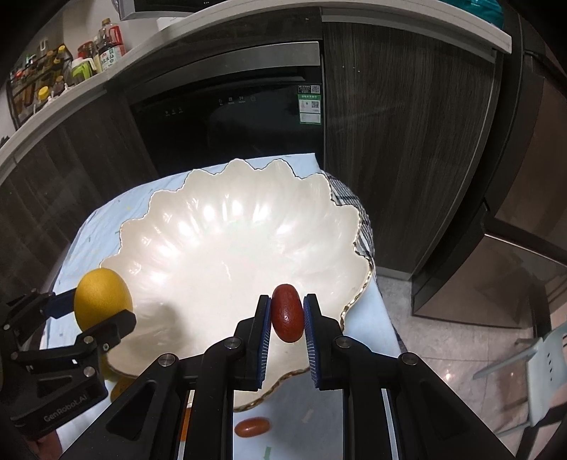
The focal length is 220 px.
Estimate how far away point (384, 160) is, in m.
0.40
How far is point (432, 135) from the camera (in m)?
0.31
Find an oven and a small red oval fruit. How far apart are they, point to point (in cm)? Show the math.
Oven: at (230, 116), depth ≈ 42.6 cm
Small red oval fruit: at (287, 313), depth ≈ 10.9 cm
Difference across the image ≈ 35.1 cm
Depth difference = 42.6 − 10.9 = 31.7 cm
Straight-line distance = √(difference across the image² + depth difference²) = √(35.1² + 31.7²) = 47.3 cm
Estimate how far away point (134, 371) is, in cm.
12.5
